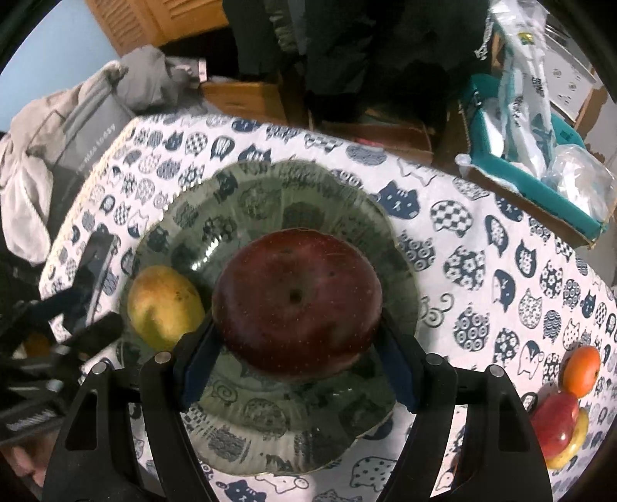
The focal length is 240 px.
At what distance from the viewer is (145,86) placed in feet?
1.438

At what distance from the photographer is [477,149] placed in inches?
9.94

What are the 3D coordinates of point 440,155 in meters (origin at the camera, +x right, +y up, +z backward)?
(0.304, 0.203, -0.415)

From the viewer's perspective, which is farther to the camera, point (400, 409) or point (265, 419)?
point (265, 419)

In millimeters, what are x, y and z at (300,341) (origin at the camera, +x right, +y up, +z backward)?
(1, -31, -78)

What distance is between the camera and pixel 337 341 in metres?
0.079

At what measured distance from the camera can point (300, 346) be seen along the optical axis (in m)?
0.078

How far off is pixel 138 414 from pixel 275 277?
24.1cm

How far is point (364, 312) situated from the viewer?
3.30 inches

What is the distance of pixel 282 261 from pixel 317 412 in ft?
0.449

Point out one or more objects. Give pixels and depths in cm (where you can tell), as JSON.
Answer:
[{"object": "teal box", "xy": [540, 185]}, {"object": "wide scalloped glass plate", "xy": [270, 185]}, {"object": "large dark red apple", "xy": [297, 301], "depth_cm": 8.1}, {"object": "yellow fruit", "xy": [575, 444]}]

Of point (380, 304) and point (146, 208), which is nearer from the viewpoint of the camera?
point (380, 304)

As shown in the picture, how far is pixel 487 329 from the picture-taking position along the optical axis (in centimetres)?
13.8

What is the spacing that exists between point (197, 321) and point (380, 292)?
0.143 meters

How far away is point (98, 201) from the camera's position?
289 millimetres

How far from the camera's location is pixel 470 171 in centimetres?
27.0

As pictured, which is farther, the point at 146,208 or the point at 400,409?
the point at 146,208

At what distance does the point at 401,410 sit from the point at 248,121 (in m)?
0.327
